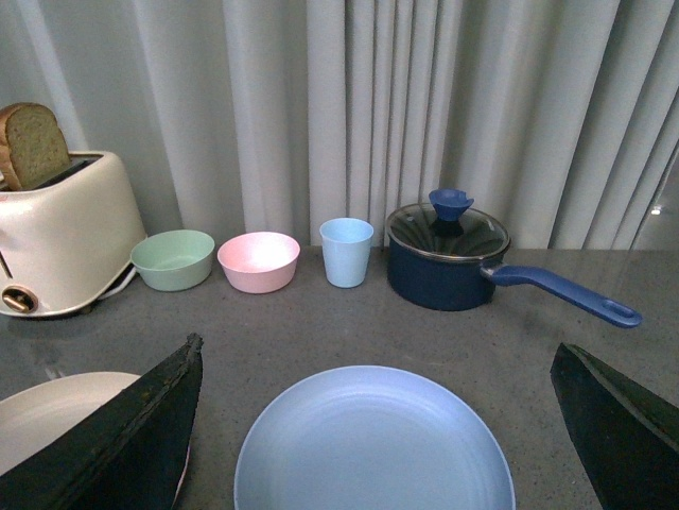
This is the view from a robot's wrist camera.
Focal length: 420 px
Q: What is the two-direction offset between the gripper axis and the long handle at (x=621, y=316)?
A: right: 10.6 in; down: 7.3 in
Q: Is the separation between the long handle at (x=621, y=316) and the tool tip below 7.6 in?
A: no
